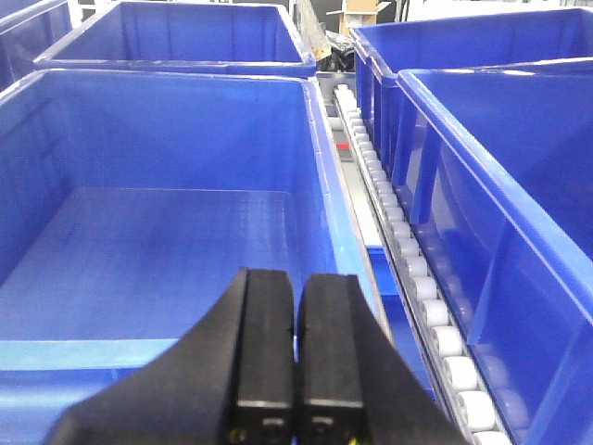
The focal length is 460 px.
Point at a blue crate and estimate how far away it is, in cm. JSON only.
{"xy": [146, 36], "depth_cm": 98.2}
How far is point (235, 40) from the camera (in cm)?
99.5
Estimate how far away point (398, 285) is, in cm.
53.3
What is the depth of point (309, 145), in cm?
43.4
